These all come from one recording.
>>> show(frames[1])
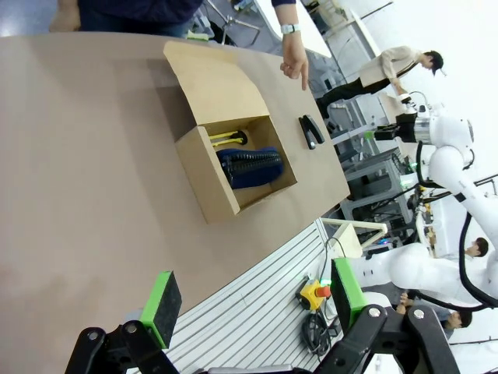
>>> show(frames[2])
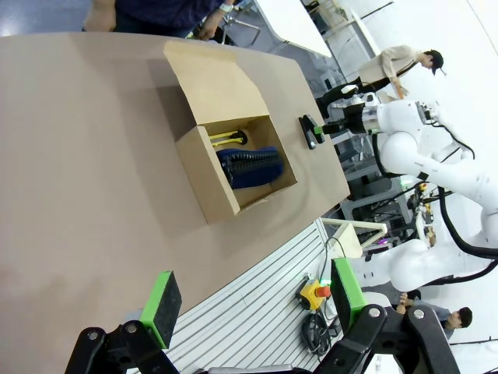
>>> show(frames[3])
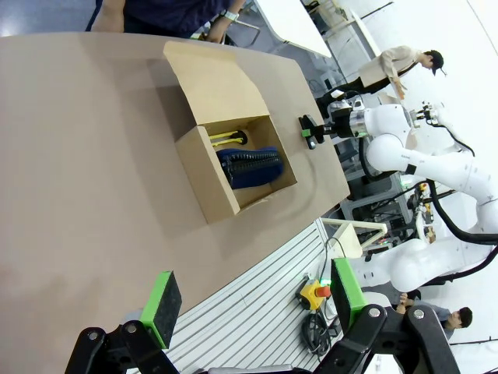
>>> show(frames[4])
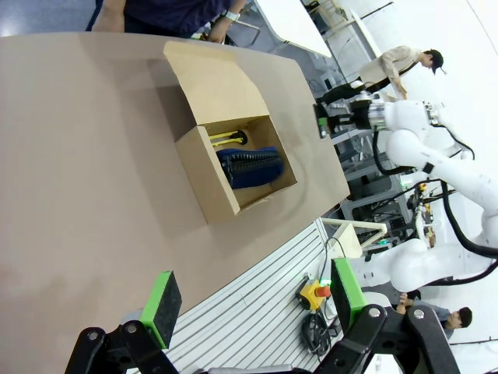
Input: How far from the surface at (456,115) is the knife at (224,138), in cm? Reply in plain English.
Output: The real-world distance between the knife at (224,138) and the surface at (456,115) is approximately 344.2 cm.
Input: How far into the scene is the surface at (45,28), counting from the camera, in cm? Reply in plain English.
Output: The distance from the camera to the surface at (45,28) is 108.1 cm.
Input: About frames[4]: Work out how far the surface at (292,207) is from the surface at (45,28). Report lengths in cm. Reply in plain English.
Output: The Euclidean distance from the surface at (292,207) to the surface at (45,28) measures 160.4 cm.
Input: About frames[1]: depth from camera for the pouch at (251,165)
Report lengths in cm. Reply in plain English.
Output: The pouch at (251,165) is at a depth of 56.4 cm.
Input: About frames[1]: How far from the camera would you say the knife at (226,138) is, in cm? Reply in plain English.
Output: Measured from the camera, the knife at (226,138) is 66.8 cm away.
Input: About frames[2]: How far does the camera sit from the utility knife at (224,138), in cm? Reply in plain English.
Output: The utility knife at (224,138) appears at a camera distance of 66.2 cm.
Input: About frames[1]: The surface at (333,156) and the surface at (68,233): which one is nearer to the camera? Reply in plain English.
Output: Between the surface at (333,156) and the surface at (68,233), the one that comes first in depth is the surface at (68,233).
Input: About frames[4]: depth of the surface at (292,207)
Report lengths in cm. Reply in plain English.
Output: Along the camera's viewing axis, the surface at (292,207) is 78.5 cm out.
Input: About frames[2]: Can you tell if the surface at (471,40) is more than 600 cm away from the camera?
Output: No
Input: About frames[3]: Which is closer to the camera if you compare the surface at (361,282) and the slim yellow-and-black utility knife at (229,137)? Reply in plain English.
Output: Checking the surface at (361,282) against the slim yellow-and-black utility knife at (229,137), the one with less depth is the slim yellow-and-black utility knife at (229,137).
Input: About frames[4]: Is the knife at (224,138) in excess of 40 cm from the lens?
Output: Yes
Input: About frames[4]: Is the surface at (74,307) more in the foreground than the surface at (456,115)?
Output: Yes
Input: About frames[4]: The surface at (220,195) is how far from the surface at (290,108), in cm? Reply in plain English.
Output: Measured in 3D, the distance from the surface at (290,108) to the surface at (220,195) is 53.9 cm.
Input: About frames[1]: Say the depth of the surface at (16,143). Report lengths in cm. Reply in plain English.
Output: The image puts the surface at (16,143) at a depth of 33.2 cm.
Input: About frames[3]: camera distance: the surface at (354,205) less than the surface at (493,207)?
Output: No
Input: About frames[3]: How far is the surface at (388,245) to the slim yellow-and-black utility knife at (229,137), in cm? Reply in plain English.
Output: The surface at (388,245) and the slim yellow-and-black utility knife at (229,137) are 236.0 cm apart.
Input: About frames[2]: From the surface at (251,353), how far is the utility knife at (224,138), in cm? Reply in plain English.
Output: A string stretched from the surface at (251,353) to the utility knife at (224,138) would measure 58.9 cm.
